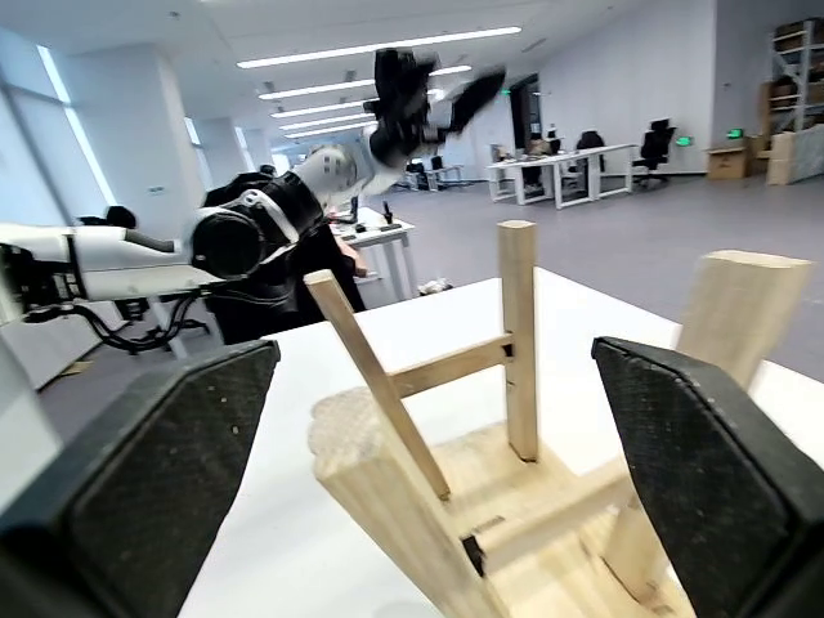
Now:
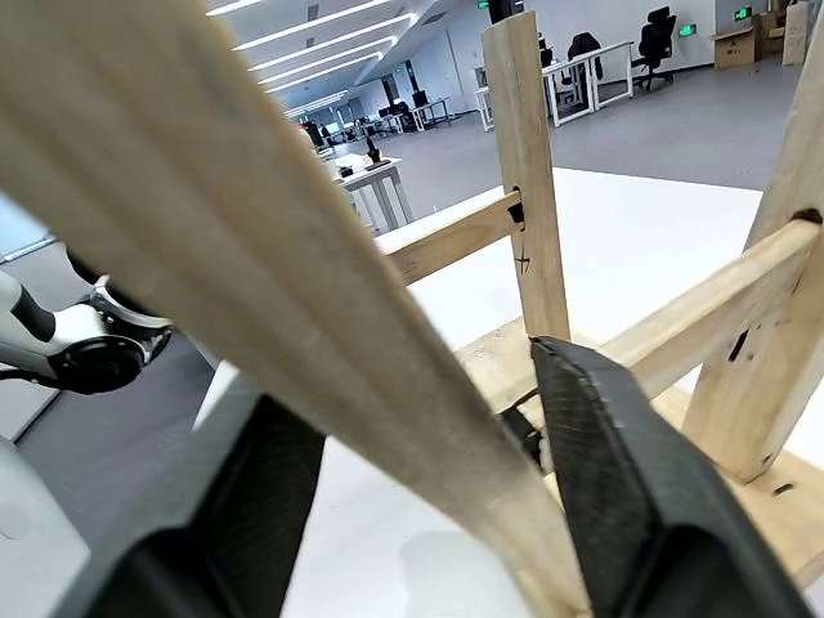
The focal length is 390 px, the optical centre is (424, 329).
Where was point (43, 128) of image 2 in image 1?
moved
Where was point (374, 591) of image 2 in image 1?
out of view
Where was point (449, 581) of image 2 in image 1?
out of view
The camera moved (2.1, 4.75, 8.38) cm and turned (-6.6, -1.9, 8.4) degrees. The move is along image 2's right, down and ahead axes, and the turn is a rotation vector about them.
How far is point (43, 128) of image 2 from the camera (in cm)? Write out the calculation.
In image 1: it moved, so can't triangulate
Depth by eye ≈ 5.1 cm
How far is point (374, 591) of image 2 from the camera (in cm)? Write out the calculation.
In image 1: out of view, so can't triangulate
Depth by eye ≈ 22.3 cm
